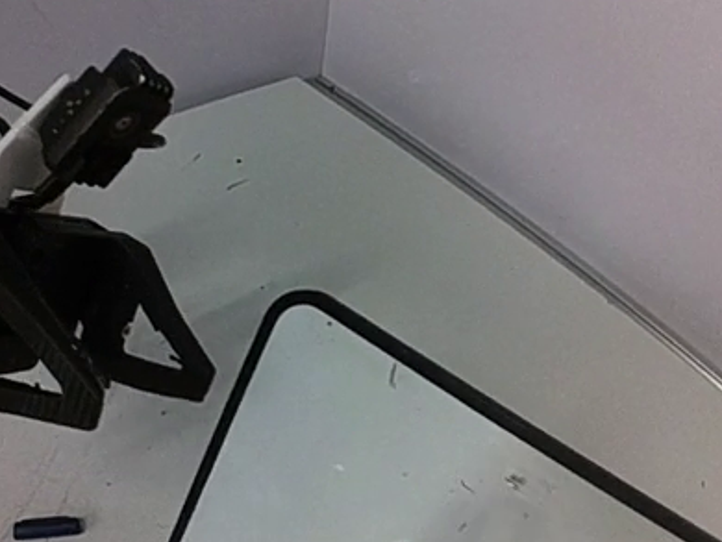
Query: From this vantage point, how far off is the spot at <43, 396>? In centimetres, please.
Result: Approximately 19.3 cm.
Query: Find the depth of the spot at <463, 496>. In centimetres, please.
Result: The camera is 21.7 cm from the spot at <463, 496>.
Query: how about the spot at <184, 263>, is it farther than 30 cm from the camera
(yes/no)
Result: Yes
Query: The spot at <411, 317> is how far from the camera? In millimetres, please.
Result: That's 510 mm.
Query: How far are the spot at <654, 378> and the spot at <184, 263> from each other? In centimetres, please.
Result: It's about 40.7 cm.
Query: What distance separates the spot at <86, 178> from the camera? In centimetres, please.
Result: Depth: 24.3 cm.
